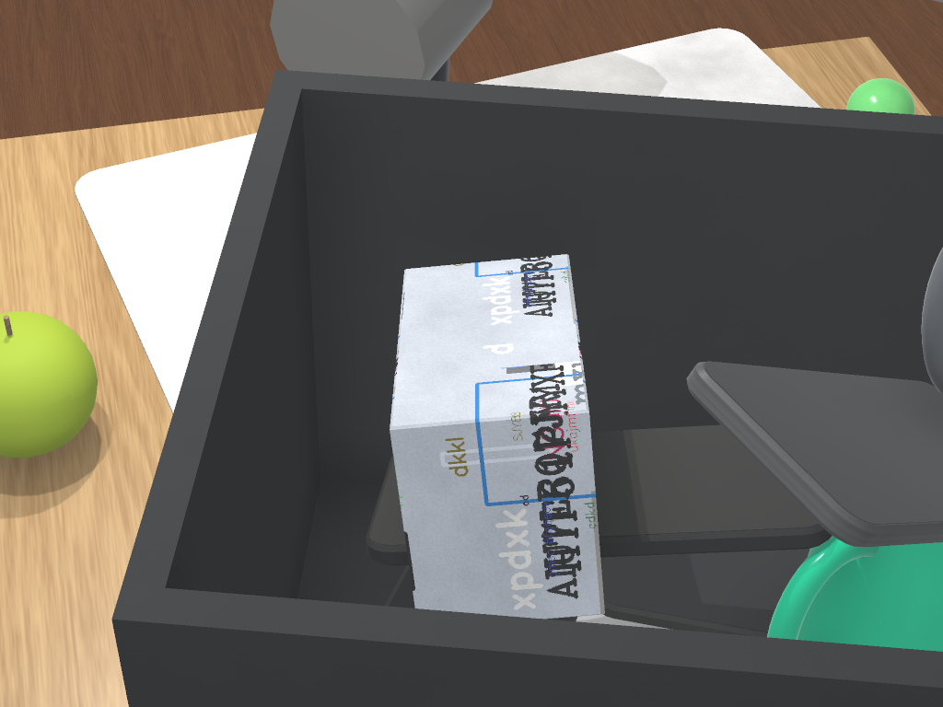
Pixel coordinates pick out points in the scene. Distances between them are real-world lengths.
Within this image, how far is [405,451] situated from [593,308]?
0.594 ft

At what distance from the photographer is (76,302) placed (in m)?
0.844

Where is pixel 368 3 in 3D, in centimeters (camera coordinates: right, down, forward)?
(-4.8, -16.5, 76.0)

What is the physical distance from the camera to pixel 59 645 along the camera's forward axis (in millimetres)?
685

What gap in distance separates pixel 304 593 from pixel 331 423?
0.077 metres

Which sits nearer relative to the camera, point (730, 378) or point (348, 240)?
point (730, 378)

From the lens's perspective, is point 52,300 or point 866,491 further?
point 52,300

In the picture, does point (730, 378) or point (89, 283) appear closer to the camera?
point (730, 378)

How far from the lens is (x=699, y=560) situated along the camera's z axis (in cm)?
66.8

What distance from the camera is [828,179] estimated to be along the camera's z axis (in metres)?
0.613

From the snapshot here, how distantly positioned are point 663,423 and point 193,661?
1.057 feet

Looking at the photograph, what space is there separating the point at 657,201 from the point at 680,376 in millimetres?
94

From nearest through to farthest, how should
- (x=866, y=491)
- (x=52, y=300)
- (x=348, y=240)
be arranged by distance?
(x=866, y=491) < (x=348, y=240) < (x=52, y=300)

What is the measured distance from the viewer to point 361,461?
741 mm

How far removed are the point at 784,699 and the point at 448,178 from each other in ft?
0.895

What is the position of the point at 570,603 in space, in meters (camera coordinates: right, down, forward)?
(0.033, 0.082, 0.534)

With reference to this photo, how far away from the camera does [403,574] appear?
2.147ft

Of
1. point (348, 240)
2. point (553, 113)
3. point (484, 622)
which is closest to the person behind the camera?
point (484, 622)

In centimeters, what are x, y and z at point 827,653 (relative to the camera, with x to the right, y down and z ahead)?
(9.3, 7.8, 42.2)

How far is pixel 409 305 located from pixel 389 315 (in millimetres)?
97

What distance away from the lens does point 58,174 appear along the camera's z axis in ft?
3.029

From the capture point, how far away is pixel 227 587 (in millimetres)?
527

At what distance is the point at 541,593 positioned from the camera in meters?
0.532
